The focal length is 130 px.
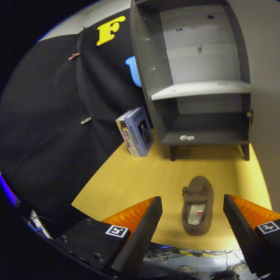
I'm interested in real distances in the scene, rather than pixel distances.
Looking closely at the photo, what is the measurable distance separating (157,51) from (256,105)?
48.8 cm

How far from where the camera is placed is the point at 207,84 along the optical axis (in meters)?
0.430

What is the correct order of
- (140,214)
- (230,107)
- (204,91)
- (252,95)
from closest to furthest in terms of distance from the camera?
(140,214), (252,95), (204,91), (230,107)

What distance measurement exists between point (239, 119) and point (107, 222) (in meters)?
0.626

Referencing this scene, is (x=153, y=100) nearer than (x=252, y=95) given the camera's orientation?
No

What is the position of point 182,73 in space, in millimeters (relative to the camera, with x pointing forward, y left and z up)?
(564, -182, 391)

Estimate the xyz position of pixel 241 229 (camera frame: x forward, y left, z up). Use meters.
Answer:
(0.052, -0.062, -0.078)

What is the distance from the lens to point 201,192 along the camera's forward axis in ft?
1.135

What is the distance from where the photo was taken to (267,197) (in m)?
0.214

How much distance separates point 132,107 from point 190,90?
50.6 cm

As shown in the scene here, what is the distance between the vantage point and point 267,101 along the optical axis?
16.9 cm

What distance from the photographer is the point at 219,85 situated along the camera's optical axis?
363mm

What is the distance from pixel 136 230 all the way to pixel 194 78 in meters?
0.687

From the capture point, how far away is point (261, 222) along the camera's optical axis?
45 millimetres

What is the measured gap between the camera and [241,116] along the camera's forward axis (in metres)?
0.459

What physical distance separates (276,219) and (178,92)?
435 mm

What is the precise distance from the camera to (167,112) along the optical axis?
1.849ft

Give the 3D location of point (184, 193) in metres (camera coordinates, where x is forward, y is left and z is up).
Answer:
(0.375, -0.127, -0.197)

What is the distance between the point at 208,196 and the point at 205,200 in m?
0.020

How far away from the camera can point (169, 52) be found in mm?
533

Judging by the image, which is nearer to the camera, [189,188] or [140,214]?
[140,214]

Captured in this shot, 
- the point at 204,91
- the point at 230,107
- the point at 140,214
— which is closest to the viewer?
the point at 140,214
